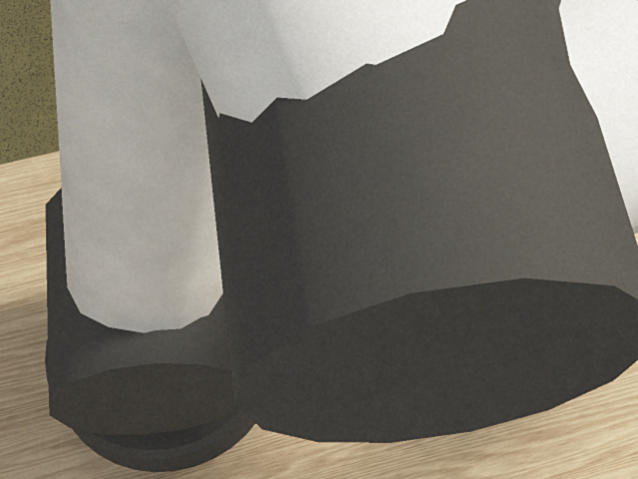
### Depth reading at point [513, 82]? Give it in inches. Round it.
10 in

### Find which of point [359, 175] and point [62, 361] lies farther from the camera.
point [62, 361]

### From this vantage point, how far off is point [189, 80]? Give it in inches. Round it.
14 in

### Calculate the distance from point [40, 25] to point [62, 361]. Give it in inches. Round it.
58 in

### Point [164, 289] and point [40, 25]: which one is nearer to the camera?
point [164, 289]

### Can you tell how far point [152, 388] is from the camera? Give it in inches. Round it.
21 in

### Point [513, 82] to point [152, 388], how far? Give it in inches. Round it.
13 in

